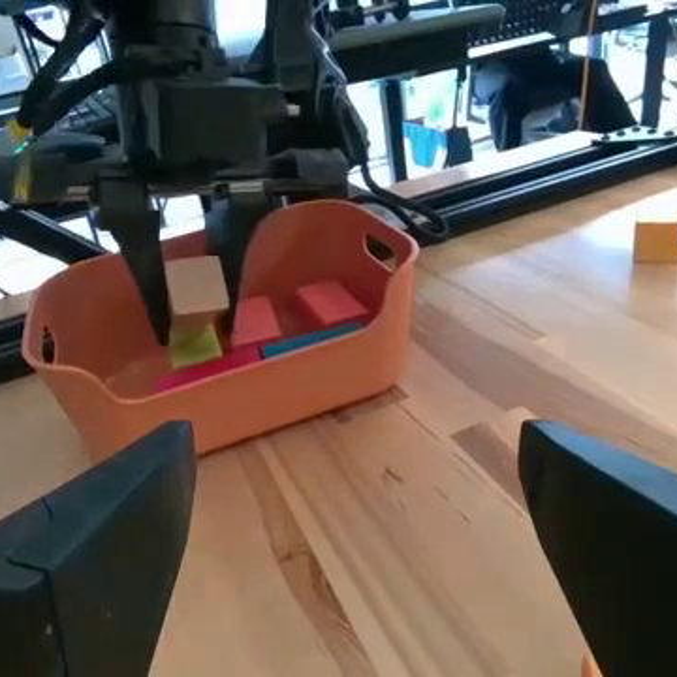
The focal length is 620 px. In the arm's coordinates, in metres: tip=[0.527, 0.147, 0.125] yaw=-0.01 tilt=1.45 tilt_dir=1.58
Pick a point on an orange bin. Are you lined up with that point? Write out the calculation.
Orange bin: pixel (117, 348)
Spot straight below the gripper: below the image
Error right in the image ≈ -0.156 m
Error up in the image ≈ 0.264 m
Image right, in the arm's axes = (cos(yaw), sin(yaw)) = (cos(-0.01), sin(-0.01)) = (1.000, -0.010)
Image up, in the arm's axes = (-sin(yaw), cos(yaw)) = (0.010, 1.000)
Move = error right * image right + error up * image up = -0.156 * (1.000, -0.010) + 0.264 * (0.010, 1.000) = (-0.153, 0.266) m
Target = tip + move = (0.527, 0.147) + (-0.153, 0.266) = (0.374, 0.413) m
Distance to move = sqrt((-0.153)^2 + 0.266^2) = 0.307 m
Lined up (within 0.02 m)? 0.307 >= 0.02, so no
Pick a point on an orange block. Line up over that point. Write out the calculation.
Orange block: pixel (330, 307)
Spot straight below the gripper: below the image
Error right in the image ≈ -0.015 m
Error up in the image ≈ 0.257 m
Image right, in the arm's axes = (cos(yaw), sin(yaw)) = (cos(-0.01), sin(-0.01)) = (1.000, -0.010)
Image up, in the arm's axes = (-sin(yaw), cos(yaw)) = (0.010, 1.000)
Move = error right * image right + error up * image up = -0.015 * (1.000, -0.010) + 0.257 * (0.010, 1.000) = (-0.012, 0.257) m
Target = tip + move = (0.527, 0.147) + (-0.012, 0.257) = (0.515, 0.404) m
Distance to move = sqrt((-0.012)^2 + 0.257^2) = 0.257 m
Lined up to begin with (within 0.02 m)? 0.257 >= 0.02, so no
